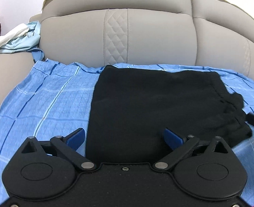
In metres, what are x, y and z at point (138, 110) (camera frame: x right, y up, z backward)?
(0.020, -0.011, -0.212)

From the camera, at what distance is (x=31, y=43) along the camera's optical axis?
36.7 centimetres

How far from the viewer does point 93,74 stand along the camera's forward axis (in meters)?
0.411

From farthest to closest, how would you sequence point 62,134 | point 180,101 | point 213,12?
point 213,12 → point 180,101 → point 62,134

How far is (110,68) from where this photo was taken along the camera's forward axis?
11.83 inches

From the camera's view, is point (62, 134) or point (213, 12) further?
point (213, 12)

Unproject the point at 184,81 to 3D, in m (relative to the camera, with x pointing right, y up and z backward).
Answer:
(0.130, 0.048, -0.259)

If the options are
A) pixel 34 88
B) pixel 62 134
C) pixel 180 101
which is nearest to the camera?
pixel 62 134

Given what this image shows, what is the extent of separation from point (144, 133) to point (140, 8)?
0.479m

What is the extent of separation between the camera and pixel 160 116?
0.197 metres

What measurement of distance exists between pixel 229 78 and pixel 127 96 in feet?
1.671

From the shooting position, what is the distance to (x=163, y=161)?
6.5 centimetres

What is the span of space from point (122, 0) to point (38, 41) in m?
0.407

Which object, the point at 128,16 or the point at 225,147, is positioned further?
the point at 128,16

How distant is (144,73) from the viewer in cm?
28.2

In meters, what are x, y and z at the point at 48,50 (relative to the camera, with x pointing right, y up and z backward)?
(-0.333, 0.221, -0.424)

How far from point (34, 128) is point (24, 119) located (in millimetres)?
52

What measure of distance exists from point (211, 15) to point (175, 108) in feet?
1.816

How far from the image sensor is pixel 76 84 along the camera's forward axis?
0.332 meters

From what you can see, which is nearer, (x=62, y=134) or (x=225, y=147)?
(x=225, y=147)

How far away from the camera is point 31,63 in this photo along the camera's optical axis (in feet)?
1.210

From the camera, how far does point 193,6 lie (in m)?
0.387

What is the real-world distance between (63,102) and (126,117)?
0.523 feet
